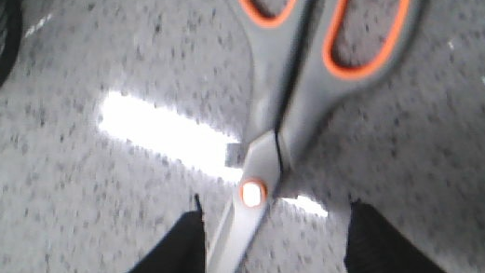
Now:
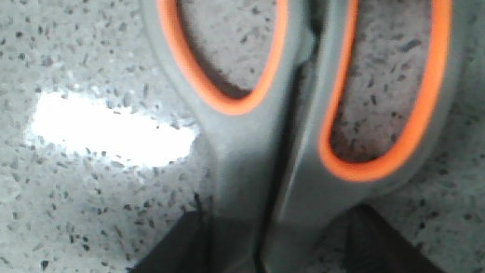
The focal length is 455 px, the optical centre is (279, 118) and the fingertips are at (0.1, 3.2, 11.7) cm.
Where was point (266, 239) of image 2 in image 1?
[284, 118]
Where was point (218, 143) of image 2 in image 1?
[256, 48]
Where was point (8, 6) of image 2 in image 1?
out of view
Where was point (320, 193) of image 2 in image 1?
[321, 86]
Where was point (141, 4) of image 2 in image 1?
out of view
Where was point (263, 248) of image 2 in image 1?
[281, 125]
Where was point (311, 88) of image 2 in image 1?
[320, 12]
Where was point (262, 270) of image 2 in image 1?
[280, 142]
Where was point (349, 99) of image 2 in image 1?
[349, 25]
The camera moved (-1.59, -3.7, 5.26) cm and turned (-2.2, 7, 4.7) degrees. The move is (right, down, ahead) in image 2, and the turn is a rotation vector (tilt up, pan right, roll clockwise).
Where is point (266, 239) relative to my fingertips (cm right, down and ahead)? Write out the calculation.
Same point in image 1: (284, 118)
Lens distortion: small
Without the rotation = (284, 118) rotated by (2.2, -7, -4.7) degrees = (228, 102)
Shift in y = 102 - 239 = -137 px
Pixels from centre = 102 - 118 = -16 px
Depth = (focal length · move down - pixels from centre · move ahead) / shift = (455 · (-3.7) - (-16) · 5.26) / (-137) = (-1683.5 - (-84.16)) / (-137) = -1599.34 / (-137) = 11.7 cm
Right of the camera = (x - centre x) · depth / focal length = (266 - 279) · 11.7 / 455 = -0.3 cm
Down from the camera = (y - centre y) · depth / focal length = (239 - 118) · 11.7 / 455 = 3.1 cm
From the fingertips = (right, down, depth) - fingertips = (-0.3, 3.1, 11.7) - (0.1, 3.2, 11.7) = (-0.4, -0.1, 0.0) cm
Between the fingers? yes
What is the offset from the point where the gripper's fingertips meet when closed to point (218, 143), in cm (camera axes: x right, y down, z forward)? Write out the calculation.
Same point in image 1: (256, 48)
Lens distortion: small
Without the rotation = (256, 48) rotated by (2.2, -7, -4.7) degrees = (193, 33)
Shift in y = 33 - 143 = -110 px
Pixels from centre = 33 - 118 = -85 px
Depth = (focal length · move down - pixels from centre · move ahead) / shift = (455 · (-3.7) - (-85) · 5.26) / (-110) = (-1683.5 - (-447.1)) / (-110) = -1236.4 / (-110) = 11.2 cm
Right of the camera = (x - centre x) · depth / focal length = (218 - 279) · 11.2 / 455 = -1.5 cm
Down from the camera = (y - centre y) · depth / focal length = (143 - 118) · 11.2 / 455 = 0.6 cm
From the fingertips = (right, down, depth) - fingertips = (-1.5, 0.6, 11.2) - (0.1, 3.2, 11.7) = (-1.6, -2.6, -0.5) cm
Between the fingers? no
